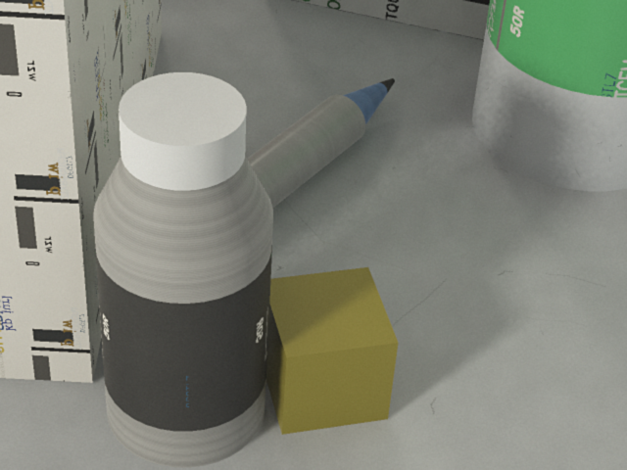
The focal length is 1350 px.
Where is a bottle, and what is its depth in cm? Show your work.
Pixel: (183, 274)
Edges: (97, 270), (270, 270)
Apparent size = 270 - 97 = 173 px
Physical size: about 4.4 cm
Distance = focal length * physical size / apparent size = 1350 * 4.4 / 173 = 34.3 cm
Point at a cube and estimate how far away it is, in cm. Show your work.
Pixel: (329, 351)
Edges: (321, 272), (340, 425)
Apparent size = sqrt((340 - 321)^2 + (425 - 272)^2) = 154 px
Physical size: about 4.4 cm
Distance = focal length * physical size / apparent size = 1350 * 4.4 / 154 = 38.6 cm
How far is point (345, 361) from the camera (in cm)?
36.6
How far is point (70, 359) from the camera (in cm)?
38.4
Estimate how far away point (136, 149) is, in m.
0.312
